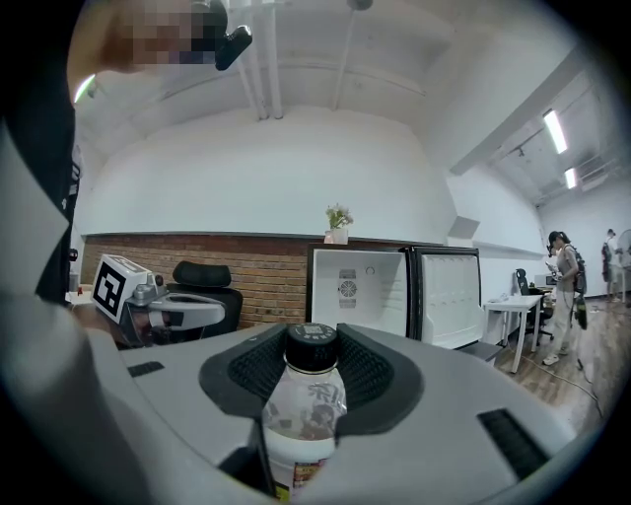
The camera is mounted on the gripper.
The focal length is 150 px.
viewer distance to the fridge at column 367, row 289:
743mm
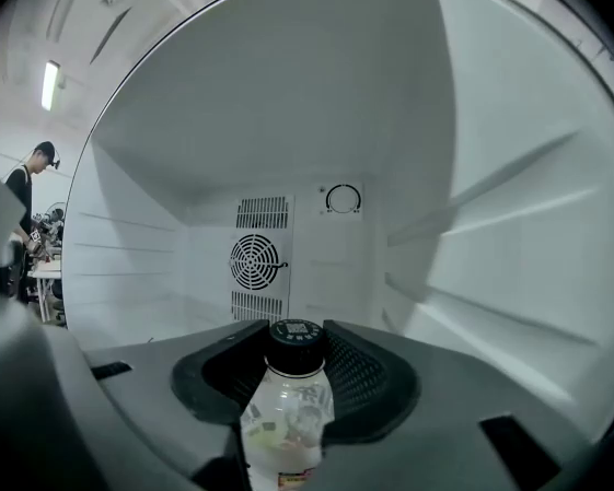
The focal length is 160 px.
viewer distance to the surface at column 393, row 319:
134mm
